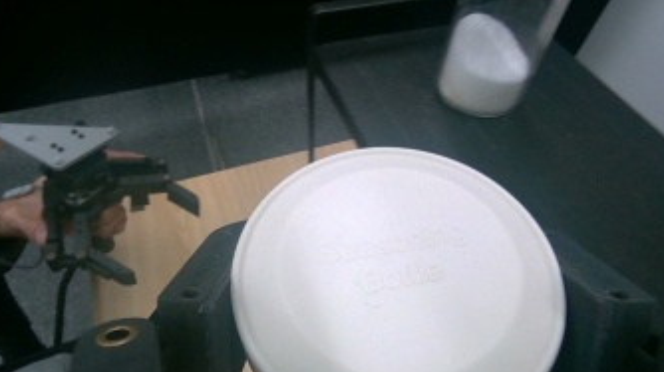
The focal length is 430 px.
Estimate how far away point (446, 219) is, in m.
0.09
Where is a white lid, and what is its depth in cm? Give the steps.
Location: (398, 287)
Edges: (233, 300), (563, 300)
Size in the image = 563 - 233 = 330 px
Physical size: about 6.3 cm
Distance = focal length * physical size / size in the image = 430 * 6.3 / 330 = 8.2 cm
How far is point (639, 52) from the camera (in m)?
1.30
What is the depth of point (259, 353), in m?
0.08
